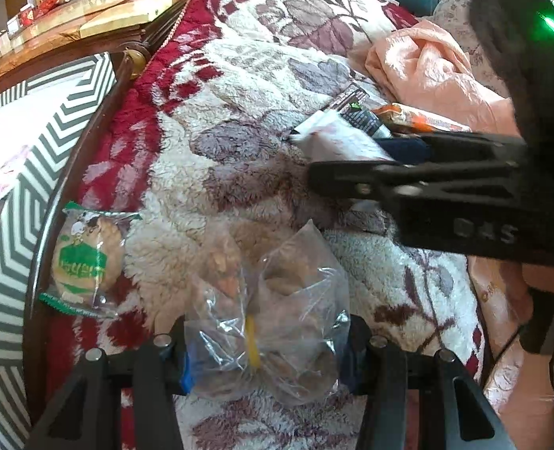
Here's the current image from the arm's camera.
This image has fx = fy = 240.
Query: Checking: how far is the green-labelled biscuit pack from my camera right now in cm? Tell me briefly. Don't guess: give "NOT_FOUND" if it isn't shown.
Result: 9.6 cm from the camera.
Query: Point to the white packet, then give the depth in cm. Don't guess: give "NOT_FOUND" if it isn't shown.
Result: <336, 140>, 12.7 cm
Query: Where in the image do you see the fleece blanket, and how far from the camera (in cm)? Don't guess: give "NOT_FOUND" if it isn't shown.
Result: <241, 77>, 21.1 cm
Query: What distance is the peach cloth at <431, 65> from the camera at in cm? Tell me briefly. Don't guess: give "NOT_FOUND" if it isn't shown.
Result: Depth: 25.1 cm.
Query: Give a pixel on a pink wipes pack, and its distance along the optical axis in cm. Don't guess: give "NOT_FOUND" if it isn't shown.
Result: NOT_FOUND
